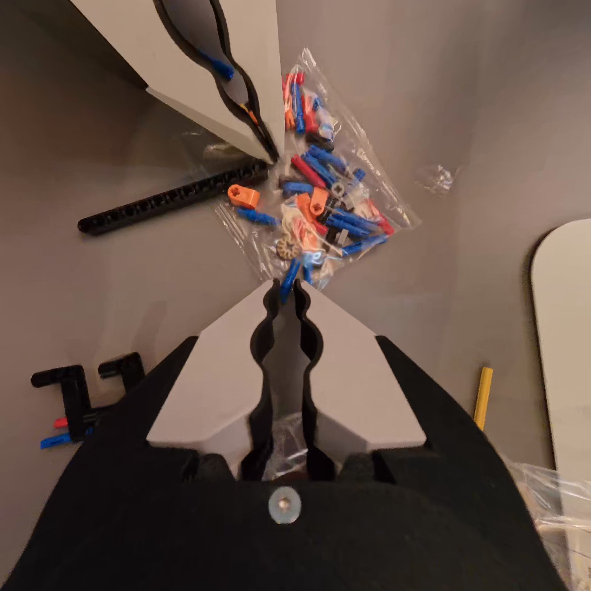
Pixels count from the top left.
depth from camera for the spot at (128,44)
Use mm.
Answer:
Close to 102 millimetres.
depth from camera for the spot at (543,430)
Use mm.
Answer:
Close to 157 millimetres.
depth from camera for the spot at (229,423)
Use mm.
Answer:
Close to 65 millimetres.
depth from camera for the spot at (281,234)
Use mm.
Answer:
Close to 158 millimetres.
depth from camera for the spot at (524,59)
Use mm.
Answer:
Close to 170 millimetres.
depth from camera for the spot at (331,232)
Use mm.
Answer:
Close to 158 millimetres.
